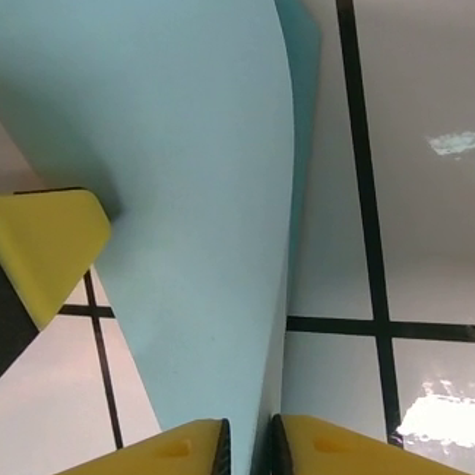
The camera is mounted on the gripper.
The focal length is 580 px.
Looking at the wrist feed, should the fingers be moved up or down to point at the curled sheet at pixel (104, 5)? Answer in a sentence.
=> The answer is up.
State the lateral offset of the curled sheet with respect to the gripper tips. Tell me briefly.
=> 1.6 inches to the left.
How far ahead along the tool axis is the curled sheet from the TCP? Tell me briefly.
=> 4.1 inches ahead.
